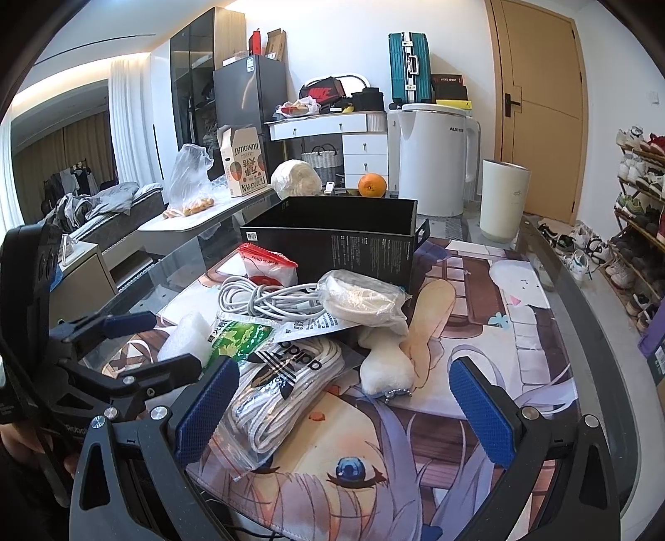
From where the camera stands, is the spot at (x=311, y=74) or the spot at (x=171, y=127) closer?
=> Should be the spot at (x=311, y=74).
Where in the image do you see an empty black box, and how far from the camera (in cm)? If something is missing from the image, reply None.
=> (x=345, y=237), 22.3 centimetres
